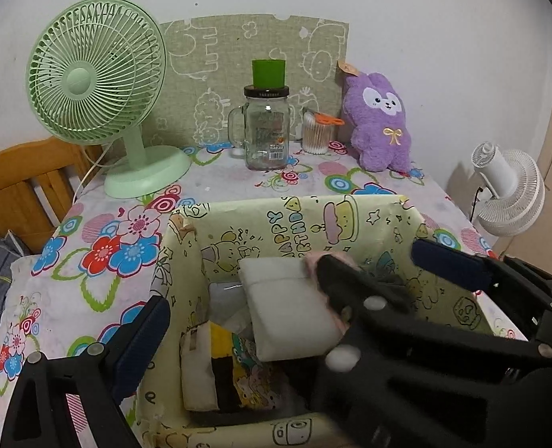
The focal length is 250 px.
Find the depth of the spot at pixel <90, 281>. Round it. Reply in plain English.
Depth: 0.22 m.
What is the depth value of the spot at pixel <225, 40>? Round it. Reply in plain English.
I'd estimate 0.37 m.
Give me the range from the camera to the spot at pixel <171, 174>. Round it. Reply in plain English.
Roughly 0.38 m.
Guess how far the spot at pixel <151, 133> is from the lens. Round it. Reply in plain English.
Depth: 0.47 m.
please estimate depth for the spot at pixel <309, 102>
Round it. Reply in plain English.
I'd say 0.48 m.
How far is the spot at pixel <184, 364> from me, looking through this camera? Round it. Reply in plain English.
The camera is 0.11 m from the spot at pixel <184, 364>.
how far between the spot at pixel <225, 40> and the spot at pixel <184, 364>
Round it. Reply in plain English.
About 0.51 m.
